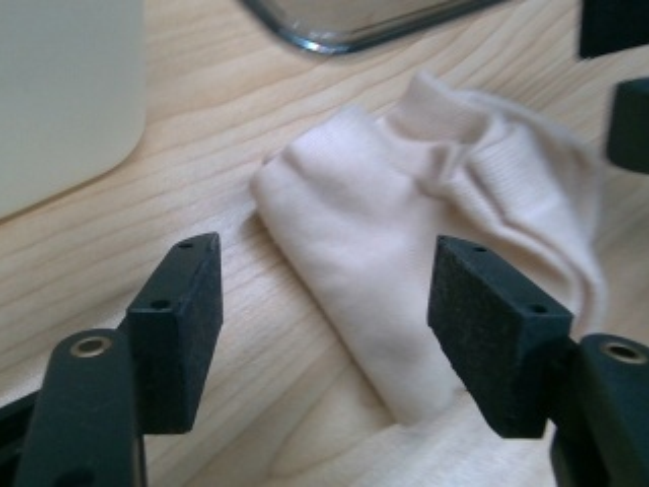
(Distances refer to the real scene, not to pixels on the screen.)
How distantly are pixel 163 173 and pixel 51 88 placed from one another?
0.050 m

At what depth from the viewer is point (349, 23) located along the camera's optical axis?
0.205 m

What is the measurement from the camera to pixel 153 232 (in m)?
0.129

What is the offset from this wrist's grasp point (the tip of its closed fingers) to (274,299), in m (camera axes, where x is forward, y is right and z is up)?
(0.016, -0.014, -0.009)

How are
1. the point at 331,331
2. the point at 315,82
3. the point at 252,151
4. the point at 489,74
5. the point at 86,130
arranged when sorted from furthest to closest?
the point at 489,74
the point at 315,82
the point at 252,151
the point at 331,331
the point at 86,130

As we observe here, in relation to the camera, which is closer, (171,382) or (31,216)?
(171,382)

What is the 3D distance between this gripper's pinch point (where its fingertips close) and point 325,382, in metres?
0.032

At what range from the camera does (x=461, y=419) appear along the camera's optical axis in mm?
130

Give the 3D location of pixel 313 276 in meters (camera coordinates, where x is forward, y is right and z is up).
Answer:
(0.129, -0.004, -0.010)

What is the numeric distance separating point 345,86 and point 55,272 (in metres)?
0.131

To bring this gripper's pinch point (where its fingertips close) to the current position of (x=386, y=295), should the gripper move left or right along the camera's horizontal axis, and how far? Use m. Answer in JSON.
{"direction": "right", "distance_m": 0.018}

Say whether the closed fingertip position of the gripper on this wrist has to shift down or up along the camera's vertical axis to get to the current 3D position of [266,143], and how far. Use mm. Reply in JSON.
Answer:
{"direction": "up", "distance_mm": 44}

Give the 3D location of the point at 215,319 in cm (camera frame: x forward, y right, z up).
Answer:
(9.3, -2.3, -1.6)

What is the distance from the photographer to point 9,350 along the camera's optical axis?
0.335 ft

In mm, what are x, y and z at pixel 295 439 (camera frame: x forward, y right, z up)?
(113, -8, -51)

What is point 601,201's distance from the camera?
19.4 centimetres

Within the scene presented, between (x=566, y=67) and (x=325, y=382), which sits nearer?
(x=325, y=382)

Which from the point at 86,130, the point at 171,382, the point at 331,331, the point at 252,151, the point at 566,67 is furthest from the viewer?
the point at 566,67

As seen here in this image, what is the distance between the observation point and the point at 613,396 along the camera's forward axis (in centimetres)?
5.8

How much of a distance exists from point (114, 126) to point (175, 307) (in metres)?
0.075

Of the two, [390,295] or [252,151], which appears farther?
[252,151]

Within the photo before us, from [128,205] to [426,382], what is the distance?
100 mm

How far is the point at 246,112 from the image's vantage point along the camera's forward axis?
162 mm

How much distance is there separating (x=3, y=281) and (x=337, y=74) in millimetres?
145

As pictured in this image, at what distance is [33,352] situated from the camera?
0.104 metres

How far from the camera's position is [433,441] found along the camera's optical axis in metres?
0.124

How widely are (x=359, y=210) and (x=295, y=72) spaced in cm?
8.1
